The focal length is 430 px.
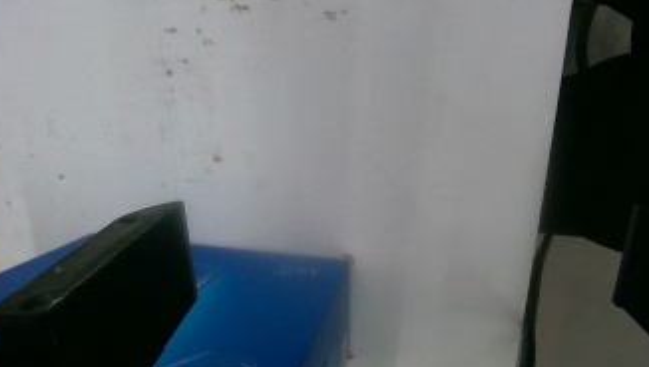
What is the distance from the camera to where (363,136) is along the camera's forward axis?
1.092ft

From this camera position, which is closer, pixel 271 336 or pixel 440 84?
pixel 271 336

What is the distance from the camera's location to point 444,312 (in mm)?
351

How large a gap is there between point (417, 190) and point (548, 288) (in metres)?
0.799

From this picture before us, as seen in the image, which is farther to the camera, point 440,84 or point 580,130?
point 580,130

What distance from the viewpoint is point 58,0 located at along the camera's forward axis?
365mm

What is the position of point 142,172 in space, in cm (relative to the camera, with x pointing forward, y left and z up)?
(38.6, 15.5, 0.9)

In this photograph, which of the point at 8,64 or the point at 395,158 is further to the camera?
the point at 8,64

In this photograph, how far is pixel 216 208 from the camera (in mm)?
378

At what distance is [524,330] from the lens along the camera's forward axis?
33.9 centimetres

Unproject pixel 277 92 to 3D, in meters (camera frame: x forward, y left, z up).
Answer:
(0.340, 0.035, 0.069)

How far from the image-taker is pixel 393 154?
330mm

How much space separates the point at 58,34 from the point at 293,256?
0.261 metres

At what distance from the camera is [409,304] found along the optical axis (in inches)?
14.08

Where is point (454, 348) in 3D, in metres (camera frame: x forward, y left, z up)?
(0.357, -0.112, -0.141)

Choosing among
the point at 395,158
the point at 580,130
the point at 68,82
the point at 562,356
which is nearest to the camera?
the point at 395,158

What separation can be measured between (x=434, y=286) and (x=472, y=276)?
3.2cm

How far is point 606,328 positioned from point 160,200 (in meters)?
1.028

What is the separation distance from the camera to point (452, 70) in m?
0.306

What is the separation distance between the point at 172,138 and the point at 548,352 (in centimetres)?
101.6

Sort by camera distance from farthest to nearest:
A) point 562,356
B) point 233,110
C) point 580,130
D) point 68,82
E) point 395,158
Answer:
point 562,356, point 580,130, point 68,82, point 233,110, point 395,158

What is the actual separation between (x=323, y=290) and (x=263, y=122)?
0.138 m

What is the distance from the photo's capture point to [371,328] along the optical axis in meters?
0.372
